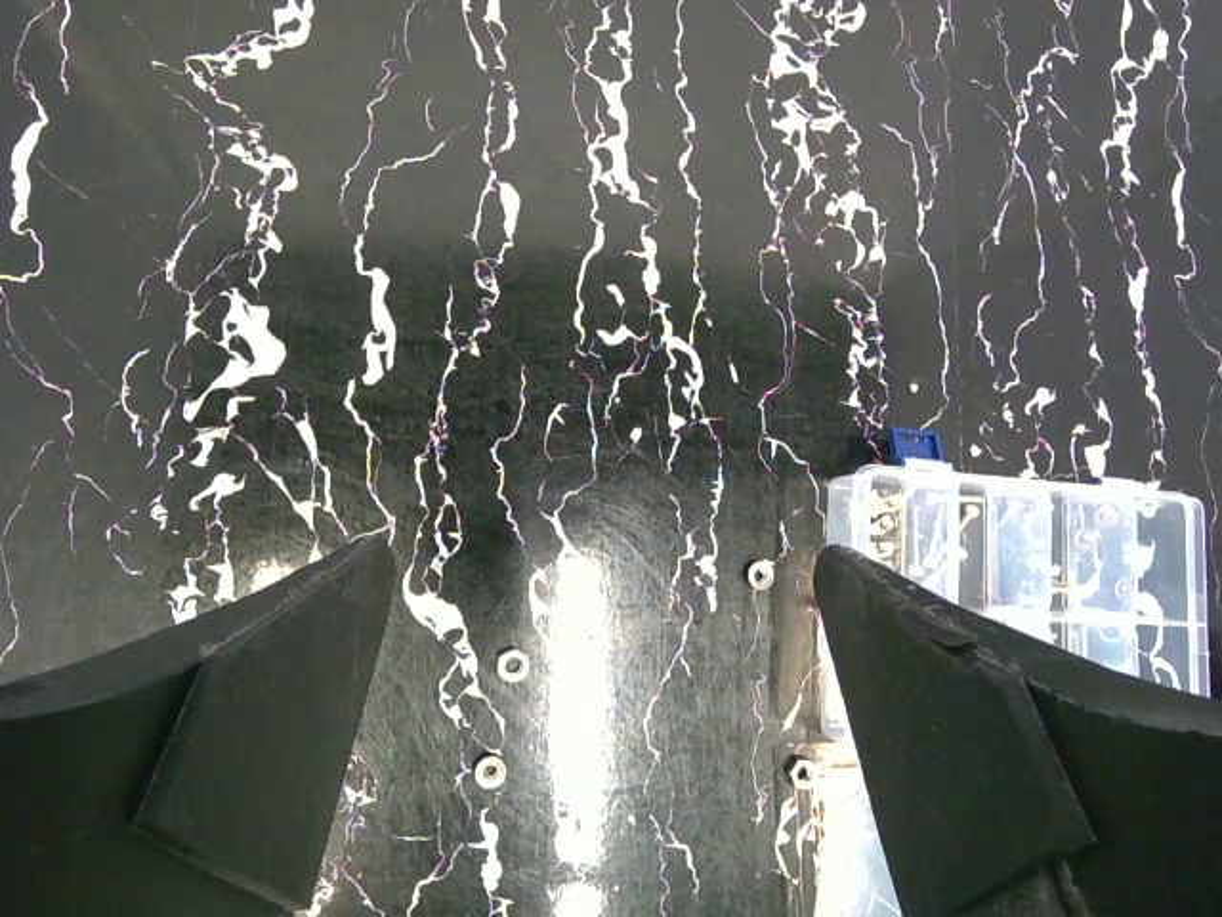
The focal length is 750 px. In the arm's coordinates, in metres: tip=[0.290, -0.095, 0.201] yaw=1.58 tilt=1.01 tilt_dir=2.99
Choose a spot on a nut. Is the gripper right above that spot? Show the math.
Nut: at (489, 765)
Going straight down, the gripper lands at: (503, 560)
Gap right in the picture ~ -0.004 m
Gap up in the picture ~ -0.088 m
Picture right, in the arm's axes = (cos(yaw), sin(yaw)) = (cos(1.58), sin(1.58)) = (-0.009, 1.000)
Picture up, in the arm's axes = (-sin(yaw), cos(yaw)) = (-1.000, -0.009)
Move = gap right * picture right + gap up * picture up = -0.004 * (-0.009, 1.000) + (-0.088) * (-1.000, -0.009) = (0.088, -0.003) m
Target = tip + move = (0.290, -0.095) + (0.088, -0.003) = (0.378, -0.098) m
Distance to move = sqrt(0.088**2 + (-0.003)**2) = 0.088 m
Lined up (within 0.02 m)? 0.088 >= 0.02, so no
